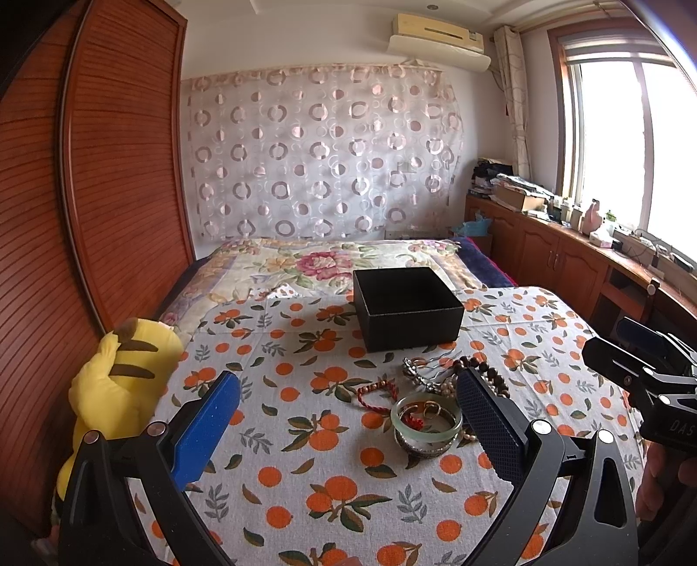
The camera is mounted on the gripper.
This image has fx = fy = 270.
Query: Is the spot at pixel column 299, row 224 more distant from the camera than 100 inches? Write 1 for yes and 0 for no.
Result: 0
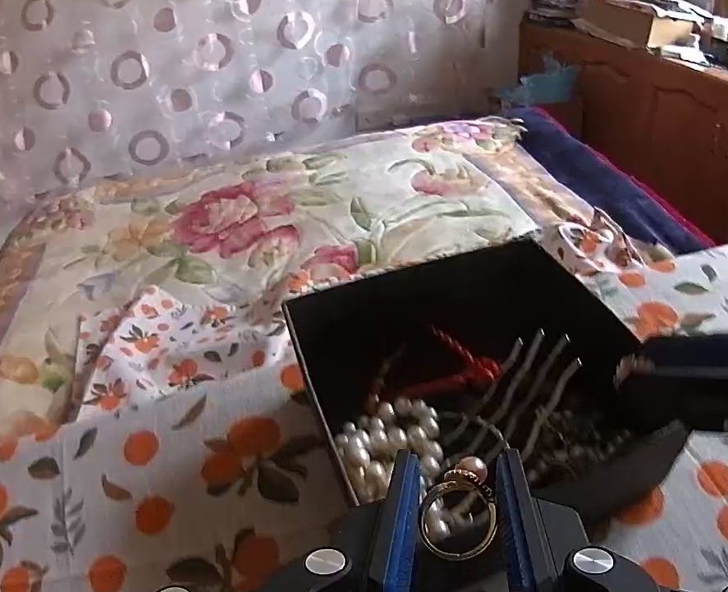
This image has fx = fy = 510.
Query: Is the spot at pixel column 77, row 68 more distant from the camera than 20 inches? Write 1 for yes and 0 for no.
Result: 1
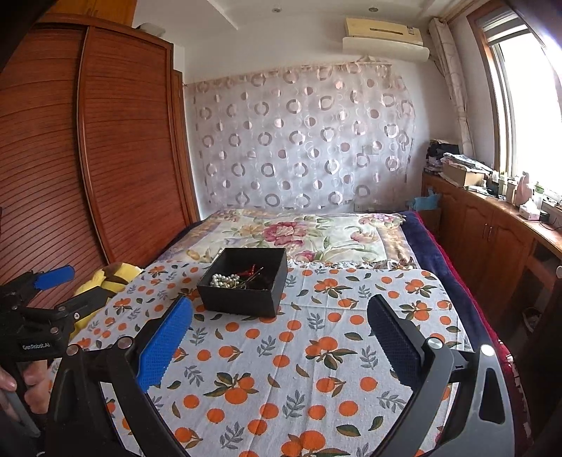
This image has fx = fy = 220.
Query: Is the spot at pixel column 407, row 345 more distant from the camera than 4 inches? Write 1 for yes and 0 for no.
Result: 0
